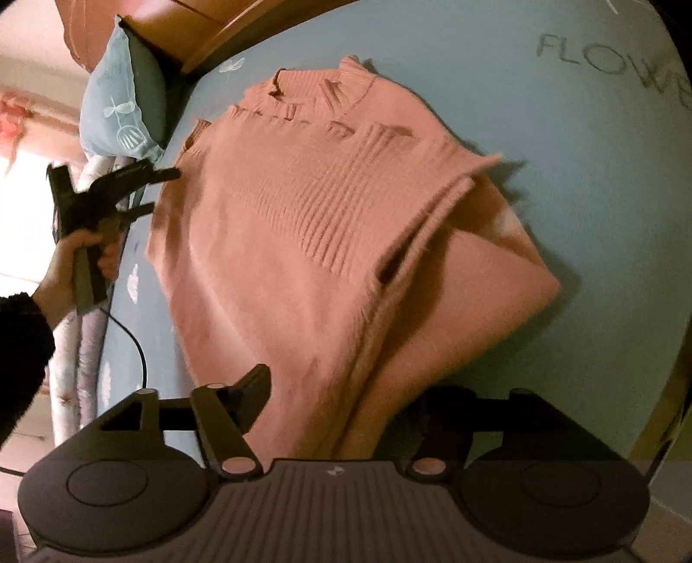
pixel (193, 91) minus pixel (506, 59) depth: 507 millimetres
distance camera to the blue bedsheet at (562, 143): 116 millimetres
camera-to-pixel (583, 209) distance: 109 millimetres
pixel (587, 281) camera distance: 105 millimetres
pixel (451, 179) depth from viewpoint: 127 millimetres
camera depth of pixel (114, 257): 289 millimetres
